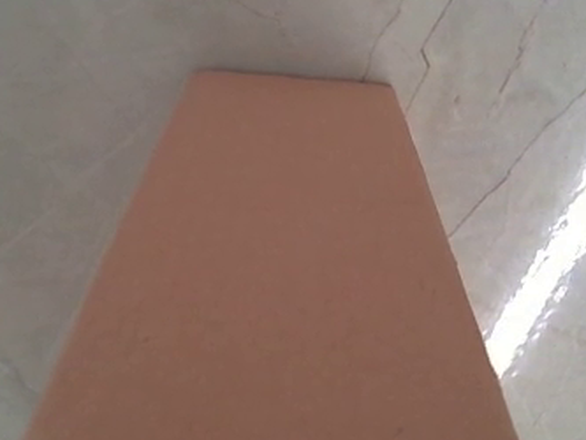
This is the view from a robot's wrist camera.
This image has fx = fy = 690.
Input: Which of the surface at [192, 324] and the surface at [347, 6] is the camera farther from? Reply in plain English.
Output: In this photo, of the surface at [192, 324] and the surface at [347, 6], the more distant one is the surface at [347, 6].
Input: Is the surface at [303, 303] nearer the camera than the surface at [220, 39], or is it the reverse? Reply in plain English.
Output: Comparing how far the surface at [303, 303] and the surface at [220, 39] are from the camera, the nearer is the surface at [303, 303].
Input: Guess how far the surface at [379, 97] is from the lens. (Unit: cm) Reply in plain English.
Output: In camera coordinates, the surface at [379, 97] has a depth of 13.1 cm.
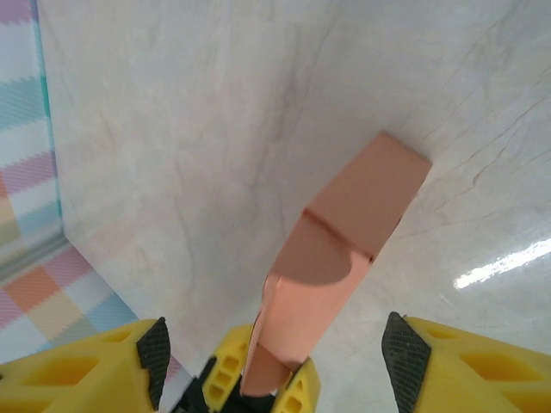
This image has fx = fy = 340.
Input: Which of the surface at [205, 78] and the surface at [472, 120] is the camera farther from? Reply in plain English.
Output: In this photo, of the surface at [205, 78] and the surface at [472, 120], the more distant one is the surface at [205, 78].
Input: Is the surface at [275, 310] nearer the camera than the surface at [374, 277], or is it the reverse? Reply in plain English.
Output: Comparing how far the surface at [275, 310] and the surface at [374, 277] are from the camera, the nearer is the surface at [275, 310].
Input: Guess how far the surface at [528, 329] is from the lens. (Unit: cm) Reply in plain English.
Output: In camera coordinates, the surface at [528, 329] has a depth of 23.4 cm.
